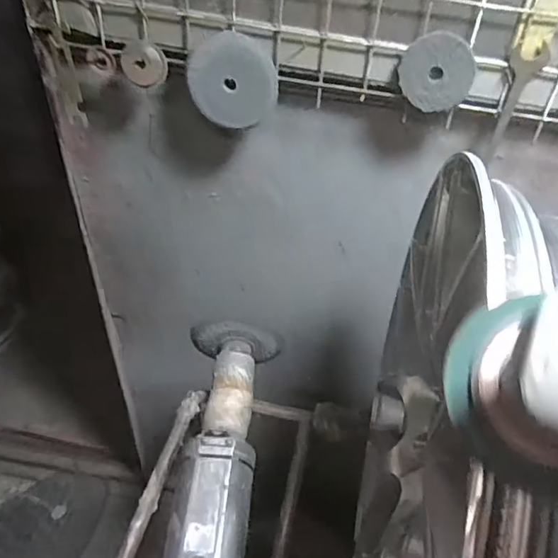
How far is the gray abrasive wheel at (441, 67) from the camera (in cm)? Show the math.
Endpoints: (437, 30), (437, 112)
Actual span ≈ 9.2 cm
Span in pixels = 112 − 30 = 82 px
Focal length ≈ 510 px
Distance from the camera = focal length × actual span ÷ span in pixels = 510 × 9.2 ÷ 82 = 57.2 cm
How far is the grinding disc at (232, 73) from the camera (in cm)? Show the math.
Endpoints: (232, 30), (232, 129)
Actual span ≈ 11.8 cm
Span in pixels = 129 − 30 = 99 px
Distance from the camera = focal length × actual span ÷ span in pixels = 510 × 11.8 ÷ 99 = 60.8 cm
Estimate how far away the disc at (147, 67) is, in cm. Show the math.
Endpoints: (120, 63), (167, 63)
Actual span ≈ 5.7 cm
Span in pixels = 167 − 120 = 47 px
Distance from the camera = focal length × actual span ÷ span in pixels = 510 × 5.7 ÷ 47 = 61.9 cm
